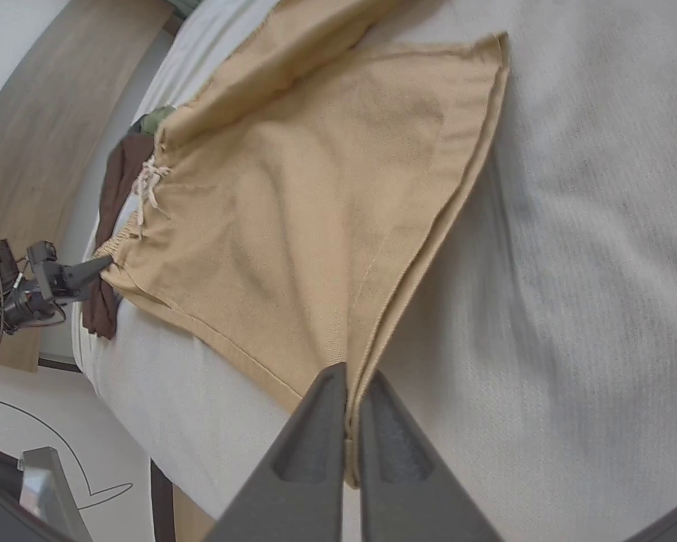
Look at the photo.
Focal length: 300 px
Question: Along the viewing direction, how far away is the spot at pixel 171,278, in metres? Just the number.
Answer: 0.282

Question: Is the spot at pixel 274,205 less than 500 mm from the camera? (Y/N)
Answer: Y.

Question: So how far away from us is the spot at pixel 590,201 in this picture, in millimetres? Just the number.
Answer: 107

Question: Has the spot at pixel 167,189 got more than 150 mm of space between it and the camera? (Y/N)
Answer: Y.

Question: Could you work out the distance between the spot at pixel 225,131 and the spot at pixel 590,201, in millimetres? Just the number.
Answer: 331

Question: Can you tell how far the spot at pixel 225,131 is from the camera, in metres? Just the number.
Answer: 0.292

